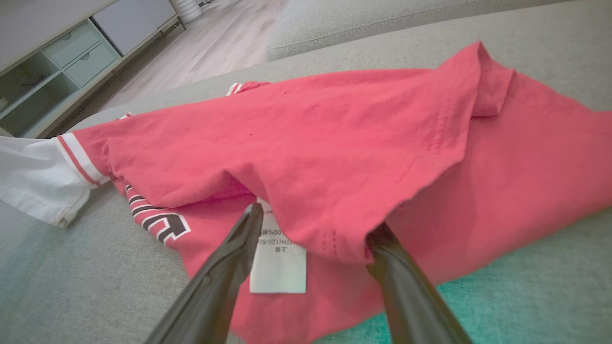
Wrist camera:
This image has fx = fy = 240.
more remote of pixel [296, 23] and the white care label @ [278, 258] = Pixel [296, 23].
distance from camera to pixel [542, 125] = 121 mm.
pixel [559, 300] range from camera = 84 mm.
